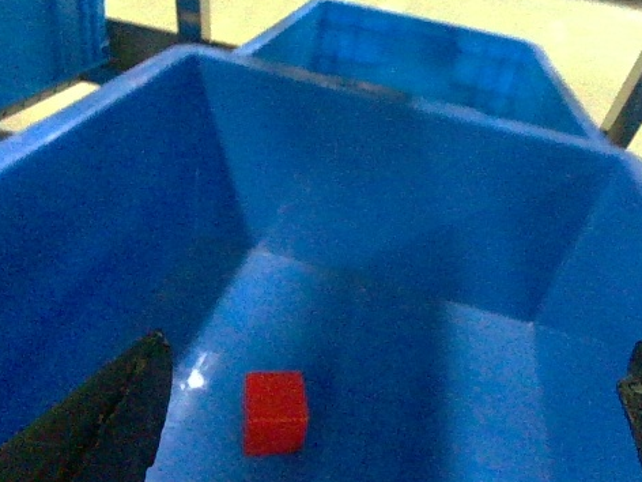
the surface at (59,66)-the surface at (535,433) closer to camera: The surface at (535,433).
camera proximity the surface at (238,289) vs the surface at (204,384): The surface at (204,384).
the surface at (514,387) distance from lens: 0.414 m.
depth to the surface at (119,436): 0.081 m.
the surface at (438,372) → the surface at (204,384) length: 0.174 m.
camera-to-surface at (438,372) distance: 0.418 m.
